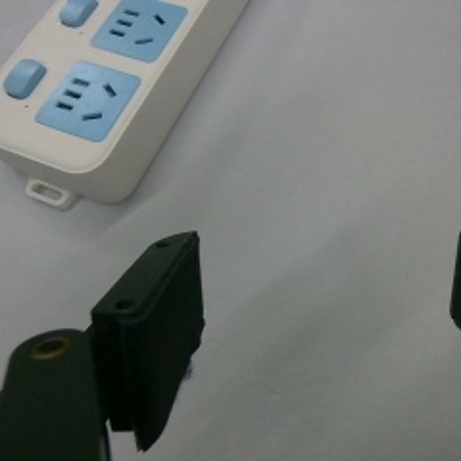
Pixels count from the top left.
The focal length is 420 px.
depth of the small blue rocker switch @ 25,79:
17 cm
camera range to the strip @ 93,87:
17 cm
